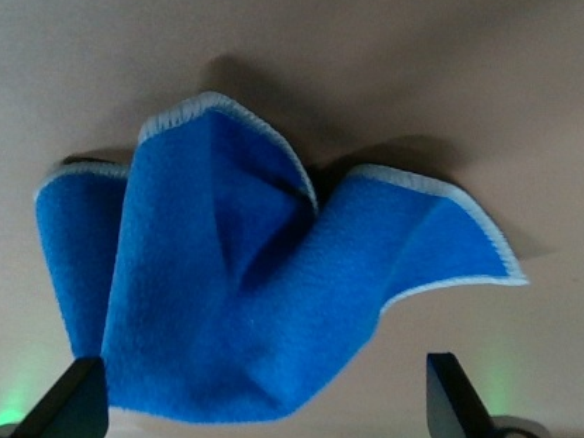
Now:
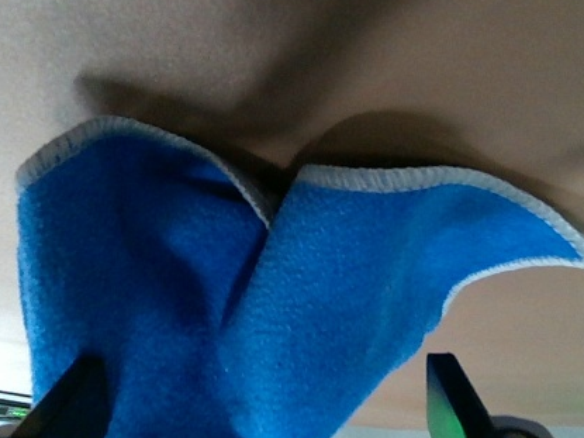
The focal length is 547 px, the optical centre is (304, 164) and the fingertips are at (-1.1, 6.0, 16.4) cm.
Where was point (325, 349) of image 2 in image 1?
[351, 305]
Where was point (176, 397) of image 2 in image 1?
[207, 339]
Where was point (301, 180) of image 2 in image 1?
[359, 174]
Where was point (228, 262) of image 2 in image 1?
[261, 235]
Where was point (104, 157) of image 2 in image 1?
[208, 126]
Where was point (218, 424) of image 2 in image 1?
[234, 367]
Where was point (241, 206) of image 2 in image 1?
[284, 192]
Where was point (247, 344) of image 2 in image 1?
[291, 294]
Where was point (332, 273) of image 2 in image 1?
[374, 245]
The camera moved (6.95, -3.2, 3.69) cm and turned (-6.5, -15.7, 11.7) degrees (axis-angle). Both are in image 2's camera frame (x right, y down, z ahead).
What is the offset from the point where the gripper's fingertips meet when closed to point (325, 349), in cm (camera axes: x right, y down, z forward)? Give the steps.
Same point in image 1: (351, 305)
Lens distortion: small
Without the rotation = (351, 305) rotated by (6.5, 15.7, -11.7) degrees = (529, 219)
Disparity in x = 529 − 325 = 204 px
Pixels from centre = 529 − 304 = 225 px
Depth = (focal length × move right − pixels from centre × move ahead) ÷ disparity = (547 × 6.95 − 225 × 3.69) ÷ 204 = (3801.65 − 830.25) ÷ 204 = 2971.4 ÷ 204 = 14.6 cm
Right of the camera = (x − centre x) × depth ÷ focal length = (325 − 304) × 14.6 ÷ 547 = 0.6 cm
Down from the camera = (y − centre y) × depth ÷ focal length = (349 − 164) × 14.6 ÷ 547 = 4.9 cm
Offset = (right, down, depth) − fingertips = (0.6, 4.9, 14.6) − (-1.1, 6.0, 16.4) = (1.7, -1.1, -1.8) cm
Is that point where the fingertips would close? maybe
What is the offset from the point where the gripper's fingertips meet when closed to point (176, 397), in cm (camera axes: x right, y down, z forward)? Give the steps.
Same point in image 1: (207, 339)
Lens distortion: small
Without the rotation = (207, 339) rotated by (6.5, 15.7, -11.7) degrees = (388, 273)
Disparity in x = 388 − 176 = 212 px
Pixels from centre = 388 − 304 = 84 px
Depth = (focal length × move right − pixels from centre × move ahead) ÷ disparity = (547 × 6.95 − 84 × 3.69) ÷ 212 = (3801.65 − 309.96) ÷ 212 = 3491.69 ÷ 212 = 16.5 cm
Right of the camera = (x − centre x) × depth ÷ focal length = (176 − 304) × 16.5 ÷ 547 = -3.9 cm
Down from the camera = (y − centre y) × depth ÷ focal length = (397 − 164) × 16.5 ÷ 547 = 7.0 cm
Offset = (right, down, depth) − fingertips = (-3.9, 7.0, 16.5) − (-1.1, 6.0, 16.4) = (-2.8, 1.0, 0.1) cm
Is that point where the fingertips would close? maybe
